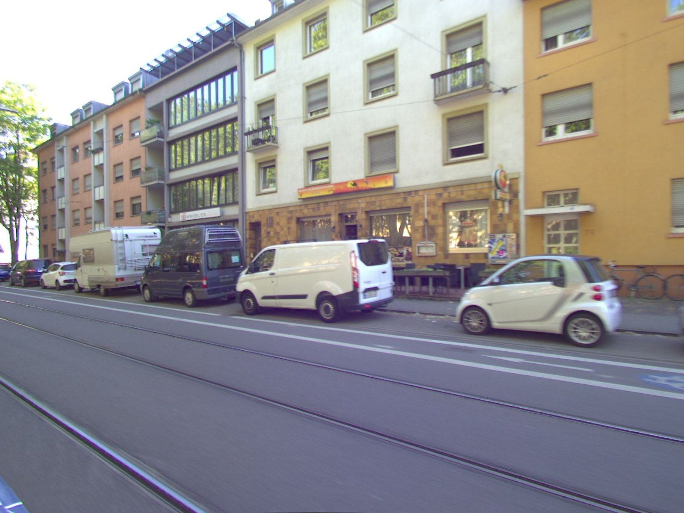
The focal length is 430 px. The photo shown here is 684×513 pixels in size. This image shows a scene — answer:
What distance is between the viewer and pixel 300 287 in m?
11.0

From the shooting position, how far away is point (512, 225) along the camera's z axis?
48.8 ft

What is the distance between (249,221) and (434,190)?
10.9 m

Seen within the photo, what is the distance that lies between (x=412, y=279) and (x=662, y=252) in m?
6.91

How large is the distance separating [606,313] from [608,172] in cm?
776

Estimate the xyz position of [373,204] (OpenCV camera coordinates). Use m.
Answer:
(1.31, -2.13, 18.24)

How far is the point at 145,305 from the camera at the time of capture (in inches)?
567

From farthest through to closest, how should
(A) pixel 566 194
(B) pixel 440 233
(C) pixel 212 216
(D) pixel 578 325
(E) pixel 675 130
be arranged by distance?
(C) pixel 212 216, (B) pixel 440 233, (A) pixel 566 194, (E) pixel 675 130, (D) pixel 578 325

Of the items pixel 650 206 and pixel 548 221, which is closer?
pixel 650 206

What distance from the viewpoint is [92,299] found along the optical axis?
16.8 meters

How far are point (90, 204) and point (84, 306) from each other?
88.3ft

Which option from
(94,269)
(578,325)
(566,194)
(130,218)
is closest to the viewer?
(578,325)

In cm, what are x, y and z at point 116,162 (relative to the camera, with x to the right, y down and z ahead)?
(-1796, -728, 3297)

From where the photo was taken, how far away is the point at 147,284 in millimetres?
16347

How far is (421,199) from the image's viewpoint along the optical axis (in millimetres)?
16887

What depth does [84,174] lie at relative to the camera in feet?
121

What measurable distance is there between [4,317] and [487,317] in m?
12.0

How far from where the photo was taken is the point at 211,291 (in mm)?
13881

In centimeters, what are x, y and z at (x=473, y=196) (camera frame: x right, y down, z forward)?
(469, -211, 1564)

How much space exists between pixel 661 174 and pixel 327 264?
9.78 metres

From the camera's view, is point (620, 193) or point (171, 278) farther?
point (171, 278)

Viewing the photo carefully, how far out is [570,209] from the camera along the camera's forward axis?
1334cm

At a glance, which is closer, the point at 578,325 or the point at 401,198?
the point at 578,325
